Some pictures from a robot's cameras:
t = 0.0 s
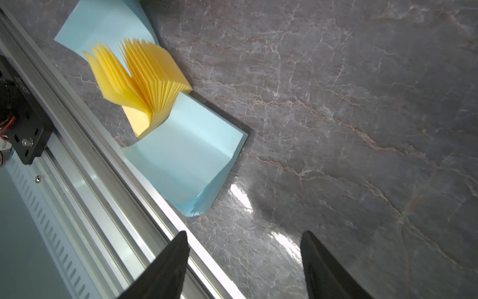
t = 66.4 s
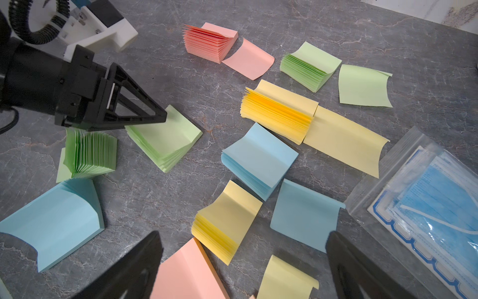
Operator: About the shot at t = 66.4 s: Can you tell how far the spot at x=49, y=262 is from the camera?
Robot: roughly 8.3in
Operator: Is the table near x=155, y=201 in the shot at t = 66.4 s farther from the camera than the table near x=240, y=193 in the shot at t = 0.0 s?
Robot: yes
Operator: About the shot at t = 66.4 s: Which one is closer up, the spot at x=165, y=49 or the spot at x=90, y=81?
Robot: the spot at x=90, y=81
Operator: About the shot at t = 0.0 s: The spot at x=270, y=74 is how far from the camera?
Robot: roughly 5.9in
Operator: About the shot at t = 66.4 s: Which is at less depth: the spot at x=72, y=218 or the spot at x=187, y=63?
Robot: the spot at x=72, y=218
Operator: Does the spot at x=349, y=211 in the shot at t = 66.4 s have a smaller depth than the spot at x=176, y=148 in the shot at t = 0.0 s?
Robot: no
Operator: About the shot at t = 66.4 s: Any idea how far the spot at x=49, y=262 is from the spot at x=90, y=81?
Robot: roughly 8.5in
